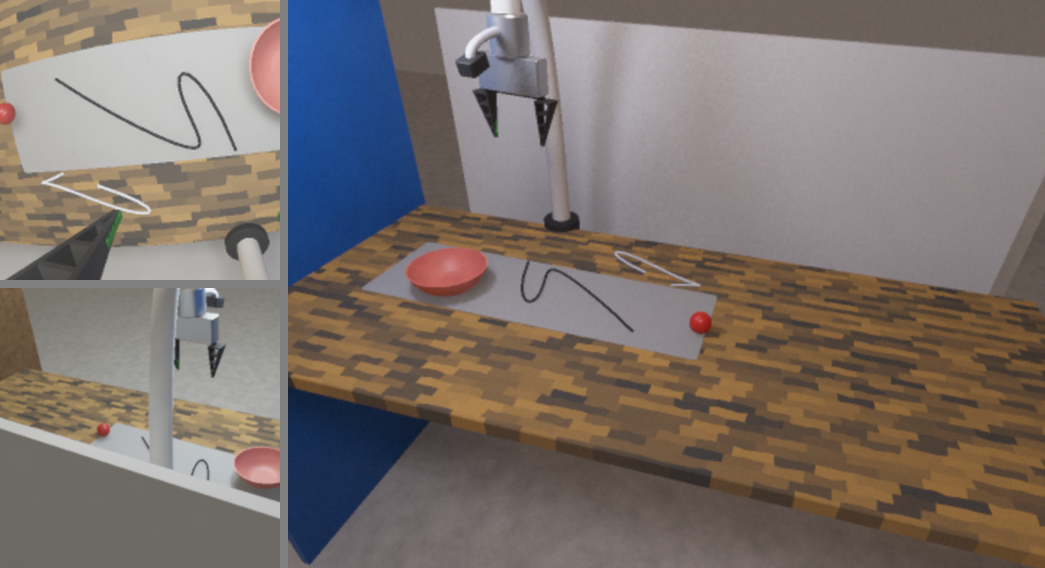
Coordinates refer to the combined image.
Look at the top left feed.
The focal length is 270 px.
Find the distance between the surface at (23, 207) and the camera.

Close to 57.8 cm.

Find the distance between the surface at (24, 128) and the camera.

Close to 51.0 cm.

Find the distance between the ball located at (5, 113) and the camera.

Close to 46.6 cm.

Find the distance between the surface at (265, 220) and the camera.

Close to 46.8 cm.

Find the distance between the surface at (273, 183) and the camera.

Close to 44.1 cm.

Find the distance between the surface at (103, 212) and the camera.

Close to 53.1 cm.

